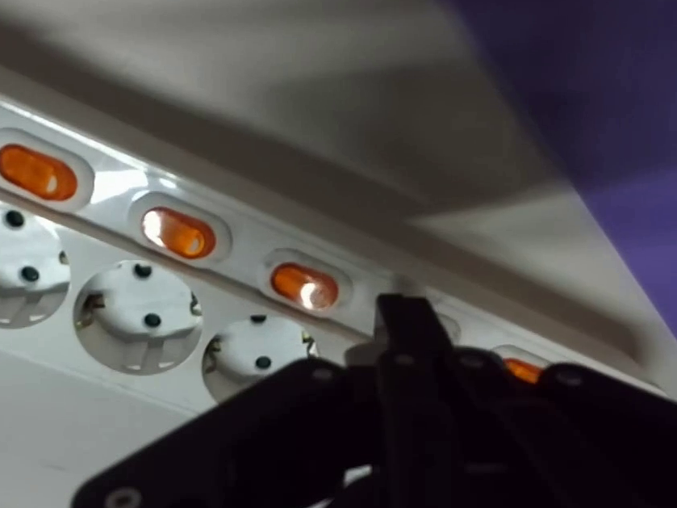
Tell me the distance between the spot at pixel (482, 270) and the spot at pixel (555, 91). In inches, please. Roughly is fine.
approx. 3 in
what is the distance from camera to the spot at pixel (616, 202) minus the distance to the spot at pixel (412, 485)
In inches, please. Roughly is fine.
approx. 6 in
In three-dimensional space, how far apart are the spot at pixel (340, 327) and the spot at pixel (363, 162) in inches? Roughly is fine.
approx. 2 in
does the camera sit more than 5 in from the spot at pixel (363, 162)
yes
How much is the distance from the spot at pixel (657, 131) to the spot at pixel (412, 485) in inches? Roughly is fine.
approx. 7 in
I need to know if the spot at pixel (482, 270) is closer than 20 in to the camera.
yes
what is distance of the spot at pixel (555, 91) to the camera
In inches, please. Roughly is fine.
approx. 8 in
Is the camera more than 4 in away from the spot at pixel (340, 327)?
yes
